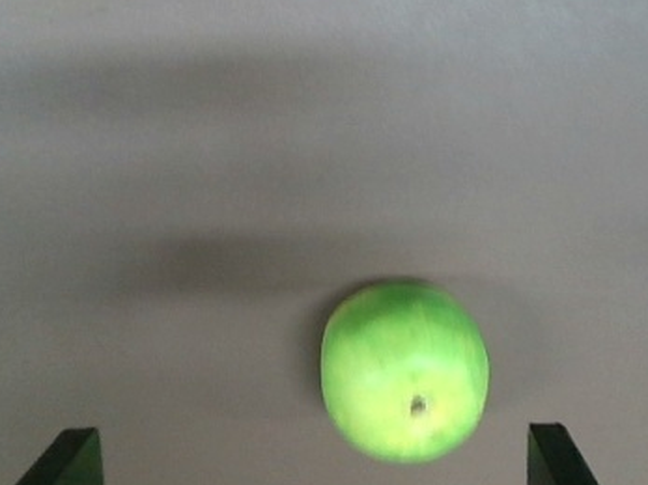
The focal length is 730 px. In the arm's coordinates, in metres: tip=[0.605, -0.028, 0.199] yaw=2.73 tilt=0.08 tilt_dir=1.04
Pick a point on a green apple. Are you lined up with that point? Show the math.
Green apple: at (406, 370)
Spot straight below the gripper: (340, 217)
Gap right in the picture ≈ 0.029 m
Gap up in the picture ≈ -0.053 m
Picture right, in the arm's axes = (cos(yaw), sin(yaw)) = (cos(2.73), sin(2.73)) = (-0.916, 0.400)
Picture up, in the arm's axes = (-sin(yaw), cos(yaw)) = (-0.400, -0.916)
Move = gap right · picture right + gap up · picture up = 0.029 · (-0.916, 0.400) + (-0.053) · (-0.400, -0.916) = (-0.005, 0.060) m
New position = tip + move = (0.605, -0.028) + (-0.005, 0.060) = (0.600, 0.032) m
Distance to move = √((-0.005)² + 0.060²) = 0.060 m
Lined up (within 0.02 m)? 0.060 ≥ 0.02, so no
